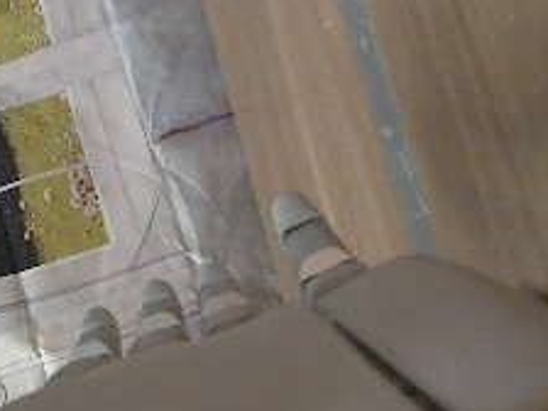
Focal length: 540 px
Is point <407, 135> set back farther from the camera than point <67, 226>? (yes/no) no
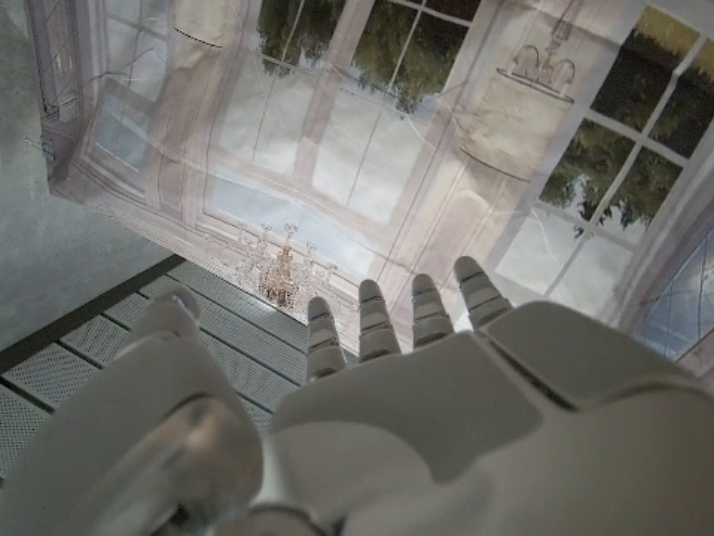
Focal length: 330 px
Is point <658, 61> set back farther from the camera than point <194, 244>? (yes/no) no
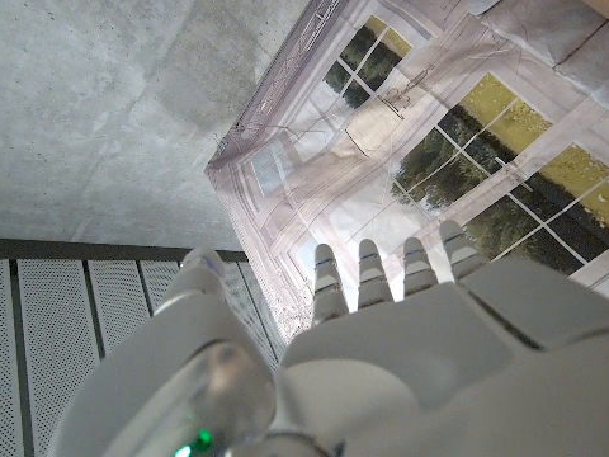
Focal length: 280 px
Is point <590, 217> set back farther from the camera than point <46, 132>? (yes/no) no
